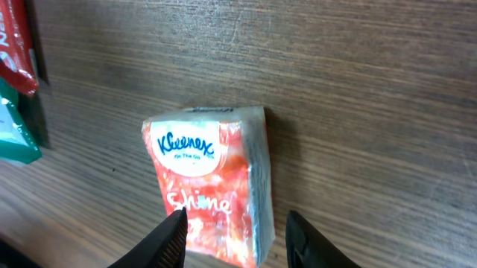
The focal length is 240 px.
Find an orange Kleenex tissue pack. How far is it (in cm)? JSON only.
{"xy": [206, 141], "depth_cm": 9.8}
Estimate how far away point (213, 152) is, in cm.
9.9
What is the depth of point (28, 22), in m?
0.161
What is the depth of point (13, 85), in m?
0.177
